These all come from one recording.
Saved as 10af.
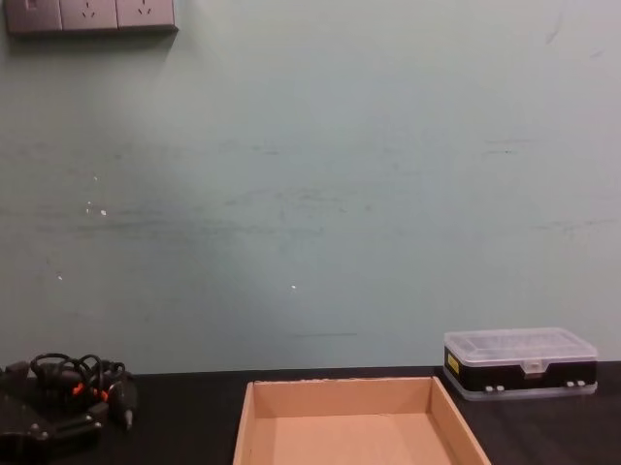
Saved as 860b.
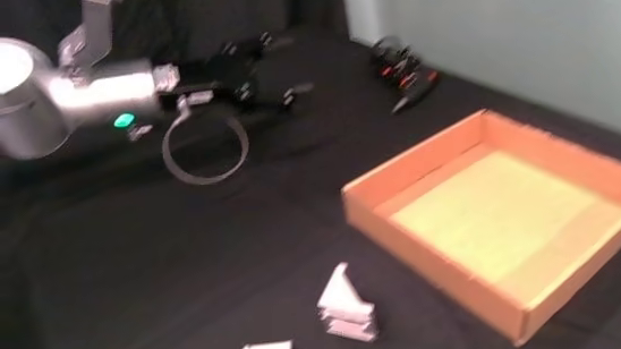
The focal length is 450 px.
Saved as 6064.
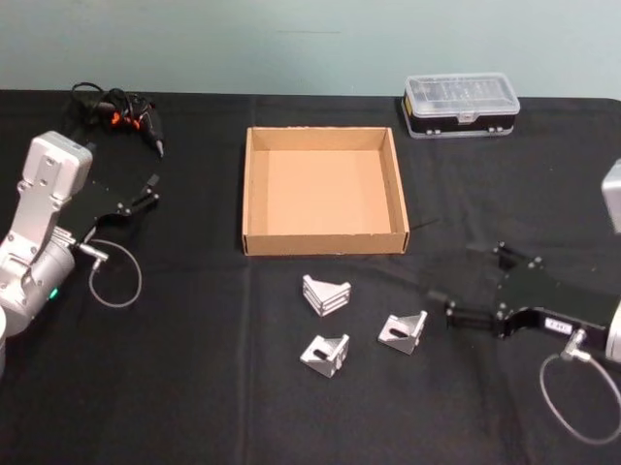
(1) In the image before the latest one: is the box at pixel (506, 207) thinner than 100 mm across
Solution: no
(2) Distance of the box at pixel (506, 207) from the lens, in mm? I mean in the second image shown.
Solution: 432
